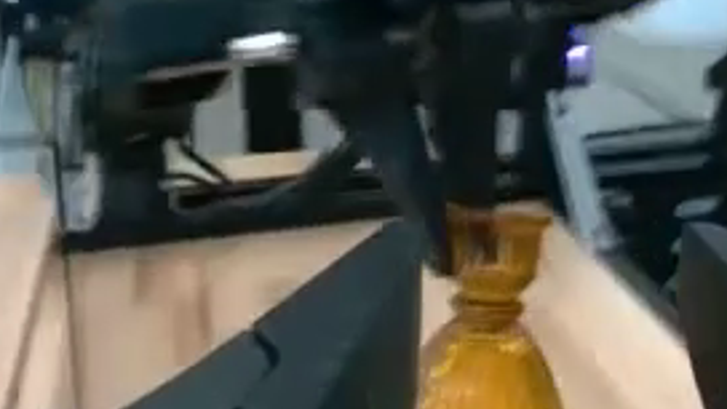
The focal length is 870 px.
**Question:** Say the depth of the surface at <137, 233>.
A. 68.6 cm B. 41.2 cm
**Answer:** A.

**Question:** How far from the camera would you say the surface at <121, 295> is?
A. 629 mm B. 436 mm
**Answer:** A.

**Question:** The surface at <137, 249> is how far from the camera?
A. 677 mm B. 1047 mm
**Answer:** A.

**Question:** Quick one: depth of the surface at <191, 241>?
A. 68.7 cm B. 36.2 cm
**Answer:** A.

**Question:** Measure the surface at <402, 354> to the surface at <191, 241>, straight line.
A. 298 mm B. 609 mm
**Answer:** B.

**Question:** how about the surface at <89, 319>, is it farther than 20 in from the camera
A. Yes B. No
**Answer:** A.

